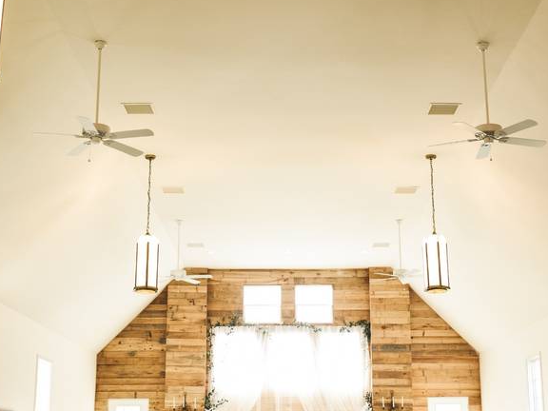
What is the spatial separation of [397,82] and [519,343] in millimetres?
6896

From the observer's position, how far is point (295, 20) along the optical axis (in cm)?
670

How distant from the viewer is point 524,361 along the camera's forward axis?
1295 centimetres

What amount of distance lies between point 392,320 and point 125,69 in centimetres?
945

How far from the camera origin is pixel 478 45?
7068 millimetres

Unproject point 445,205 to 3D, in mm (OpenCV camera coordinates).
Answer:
(2281, -5, 11176)

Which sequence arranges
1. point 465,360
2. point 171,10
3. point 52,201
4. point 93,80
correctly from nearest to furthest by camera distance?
1. point 171,10
2. point 93,80
3. point 52,201
4. point 465,360

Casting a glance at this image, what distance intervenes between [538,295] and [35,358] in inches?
281

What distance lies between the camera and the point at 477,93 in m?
8.10

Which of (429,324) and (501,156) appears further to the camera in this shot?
(429,324)

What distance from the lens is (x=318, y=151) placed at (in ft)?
31.7

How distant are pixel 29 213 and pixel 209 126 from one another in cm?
221

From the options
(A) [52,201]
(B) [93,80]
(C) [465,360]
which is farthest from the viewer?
(C) [465,360]

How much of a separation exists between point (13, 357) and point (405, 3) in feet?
24.2

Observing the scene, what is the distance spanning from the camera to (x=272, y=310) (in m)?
16.1

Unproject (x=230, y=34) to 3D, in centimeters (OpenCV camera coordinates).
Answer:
(-35, -139, 692)

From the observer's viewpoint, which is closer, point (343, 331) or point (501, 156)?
point (501, 156)

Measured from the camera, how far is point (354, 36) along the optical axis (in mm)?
6944

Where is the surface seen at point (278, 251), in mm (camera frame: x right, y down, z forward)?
(76, 818, 14869)

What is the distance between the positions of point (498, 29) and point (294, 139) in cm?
299

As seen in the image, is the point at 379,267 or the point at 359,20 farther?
the point at 379,267

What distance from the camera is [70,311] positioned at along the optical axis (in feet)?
42.2

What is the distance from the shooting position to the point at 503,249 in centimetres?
1094
